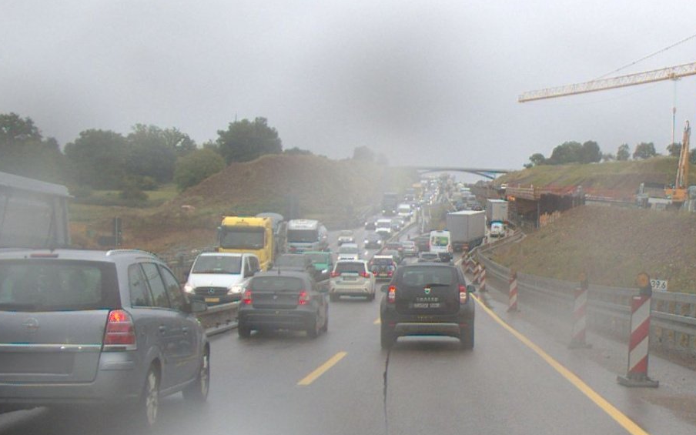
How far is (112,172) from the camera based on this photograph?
10.4 meters

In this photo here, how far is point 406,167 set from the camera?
23.0m

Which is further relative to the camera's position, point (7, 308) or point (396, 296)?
point (396, 296)

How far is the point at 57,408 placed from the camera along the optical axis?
1033cm

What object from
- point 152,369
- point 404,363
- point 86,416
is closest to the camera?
point 86,416

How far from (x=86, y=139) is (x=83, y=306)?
1.31m

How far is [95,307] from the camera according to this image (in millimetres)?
10397

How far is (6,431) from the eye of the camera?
33.8 feet

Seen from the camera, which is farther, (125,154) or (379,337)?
(379,337)

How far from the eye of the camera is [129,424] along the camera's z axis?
34.2ft

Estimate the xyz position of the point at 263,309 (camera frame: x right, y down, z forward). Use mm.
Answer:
(-1739, 1824, 26222)

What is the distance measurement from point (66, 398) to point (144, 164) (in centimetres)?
193

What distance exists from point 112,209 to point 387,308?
1278 cm

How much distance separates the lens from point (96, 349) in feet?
34.1

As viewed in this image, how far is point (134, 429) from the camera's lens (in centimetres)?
1066

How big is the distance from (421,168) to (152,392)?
12743 mm

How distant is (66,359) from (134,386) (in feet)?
1.98

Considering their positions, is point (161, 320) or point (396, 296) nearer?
point (161, 320)

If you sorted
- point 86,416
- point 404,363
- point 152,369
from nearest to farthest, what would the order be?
point 86,416 < point 152,369 < point 404,363

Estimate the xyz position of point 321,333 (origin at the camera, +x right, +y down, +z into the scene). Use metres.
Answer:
(-0.57, 2.39, 26.82)

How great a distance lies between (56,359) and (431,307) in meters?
13.1

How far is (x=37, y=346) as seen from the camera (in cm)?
1036

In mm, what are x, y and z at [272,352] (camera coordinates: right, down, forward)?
(-1583, 2688, 26253)
